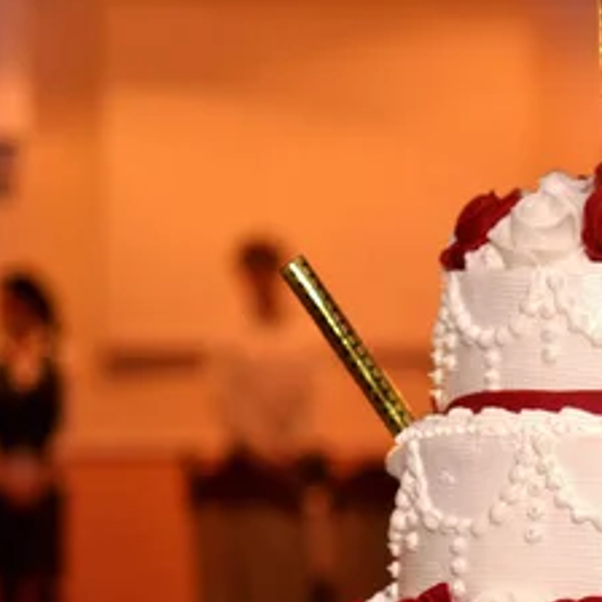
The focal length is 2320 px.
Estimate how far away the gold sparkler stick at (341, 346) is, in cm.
216.4
